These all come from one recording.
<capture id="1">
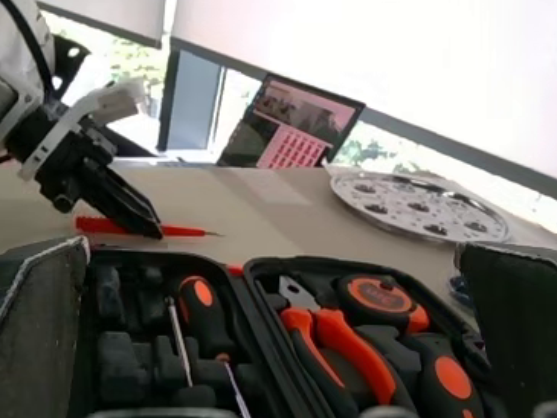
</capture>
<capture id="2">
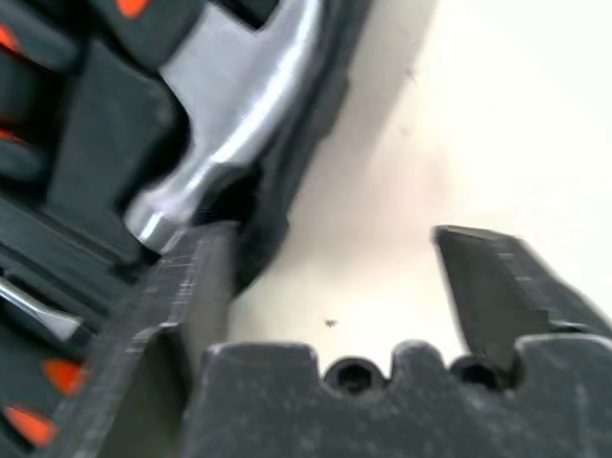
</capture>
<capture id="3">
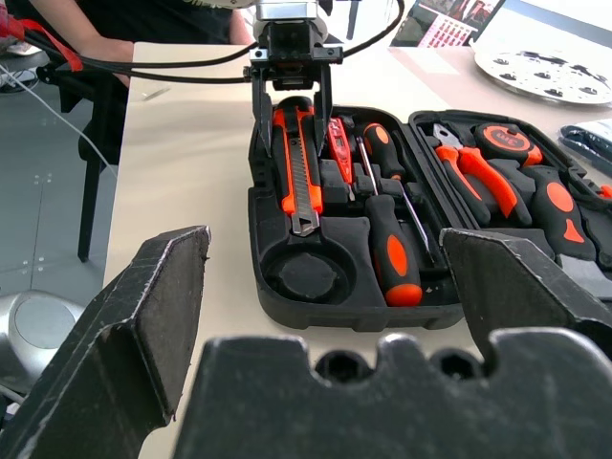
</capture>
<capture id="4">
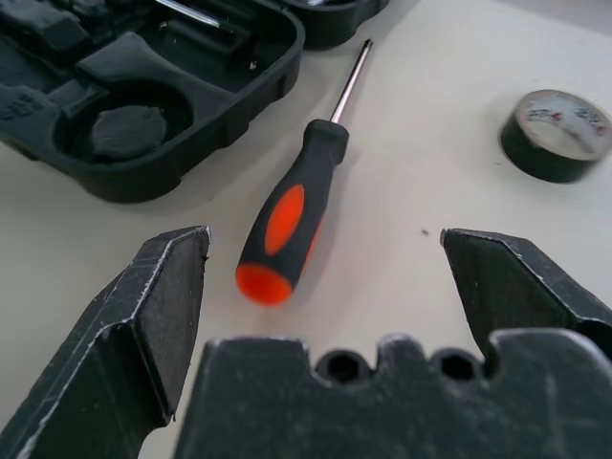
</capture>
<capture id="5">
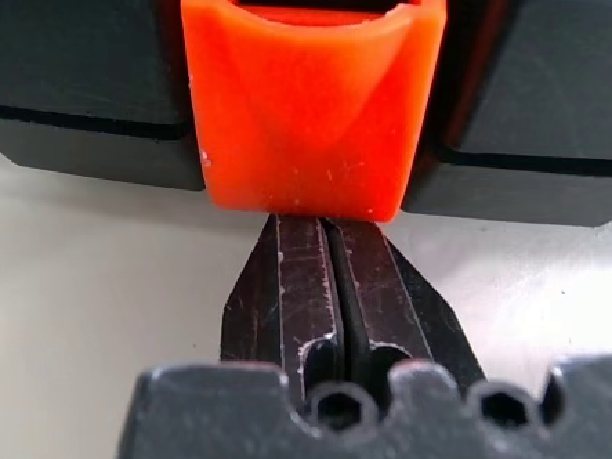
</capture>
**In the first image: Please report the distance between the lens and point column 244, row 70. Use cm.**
143.4 cm

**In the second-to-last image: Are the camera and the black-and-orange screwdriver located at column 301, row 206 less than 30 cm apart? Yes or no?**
Yes

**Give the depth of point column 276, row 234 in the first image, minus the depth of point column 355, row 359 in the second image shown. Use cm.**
51.4 cm

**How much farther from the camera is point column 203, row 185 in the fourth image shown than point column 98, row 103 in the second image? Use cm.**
6.7 cm

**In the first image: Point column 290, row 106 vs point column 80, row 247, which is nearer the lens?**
Point column 80, row 247

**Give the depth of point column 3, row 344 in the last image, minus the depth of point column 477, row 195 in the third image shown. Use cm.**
-19.9 cm

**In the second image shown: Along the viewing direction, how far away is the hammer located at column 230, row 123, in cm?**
10.6 cm

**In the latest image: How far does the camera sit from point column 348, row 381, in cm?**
6.6 cm

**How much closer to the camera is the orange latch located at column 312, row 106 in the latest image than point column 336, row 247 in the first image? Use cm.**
51.7 cm

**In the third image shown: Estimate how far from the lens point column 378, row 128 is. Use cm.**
37.0 cm

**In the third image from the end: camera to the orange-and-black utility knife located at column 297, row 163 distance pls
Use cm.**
29.8 cm

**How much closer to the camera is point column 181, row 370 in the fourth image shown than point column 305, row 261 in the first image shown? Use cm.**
38.3 cm

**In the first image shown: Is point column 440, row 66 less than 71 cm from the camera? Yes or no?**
No

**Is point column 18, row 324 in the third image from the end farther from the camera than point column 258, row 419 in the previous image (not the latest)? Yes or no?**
Yes

